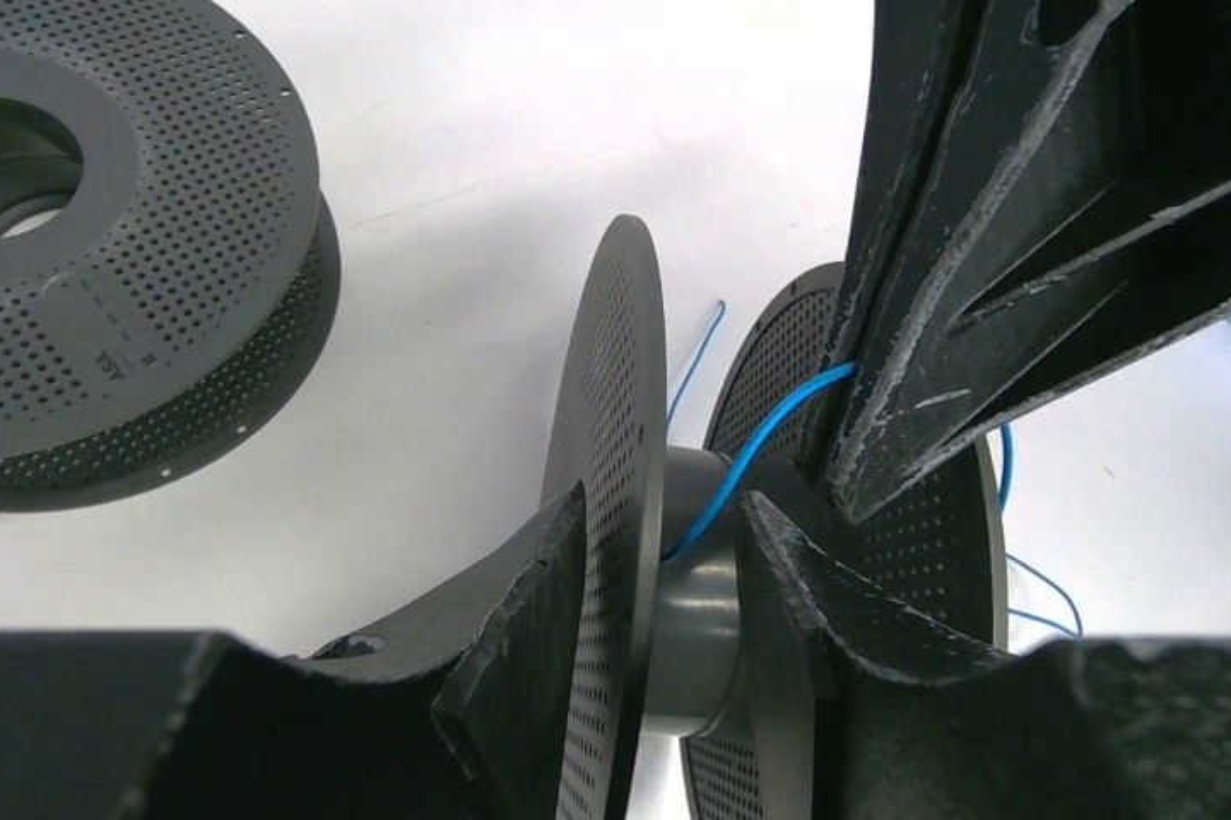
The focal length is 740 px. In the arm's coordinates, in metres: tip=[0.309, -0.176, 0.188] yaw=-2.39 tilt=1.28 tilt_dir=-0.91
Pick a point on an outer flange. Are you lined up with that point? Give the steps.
Outer flange: pixel (611, 427)
Going straight down, the gripper lands at: (553, 615)
Error right in the picture ≈ -0.011 m (measured parallel to the ground, though from here the point appears right of the landing spot)
Error up in the picture ≈ 0.019 m
Picture right, in the arm's axes = (cos(yaw), sin(yaw)) = (cos(-2.39), sin(-2.39)) = (-0.731, -0.683)
Picture up, in the arm's axes = (-sin(yaw), cos(yaw)) = (0.683, -0.731)
Move = error right * picture right + error up * picture up = -0.011 * (-0.731, -0.683) + 0.019 * (0.683, -0.731) = (0.021, -0.006) m
Goal = tip + move = (0.309, -0.176) + (0.021, -0.006) = (0.330, -0.182) m
Length of the move = sqrt(0.021^2 + (-0.006)^2) = 0.022 m
Lined up (within 0.02 m)? 0.022 >= 0.02, so no
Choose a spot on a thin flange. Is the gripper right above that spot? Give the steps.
Thin flange: pixel (137, 456)
Going straight down, the gripper lands at: (553, 615)
Error right in the picture ≈ -0.159 m
Error up in the picture ≈ 0.050 m
Picture right, in the arm's axes = (cos(yaw), sin(yaw)) = (cos(-2.39), sin(-2.39)) = (-0.731, -0.683)
Picture up, in the arm's axes = (-sin(yaw), cos(yaw)) = (0.683, -0.731)
Move = error right * picture right + error up * picture up = -0.159 * (-0.731, -0.683) + 0.050 * (0.683, -0.731) = (0.150, 0.072) m
Goal = tip + move = (0.309, -0.176) + (0.150, 0.072) = (0.459, -0.104) m
Length of the move = sqrt(0.150^2 + 0.072^2) = 0.166 m
Lined up (within 0.02 m)? 0.166 >= 0.02, so no
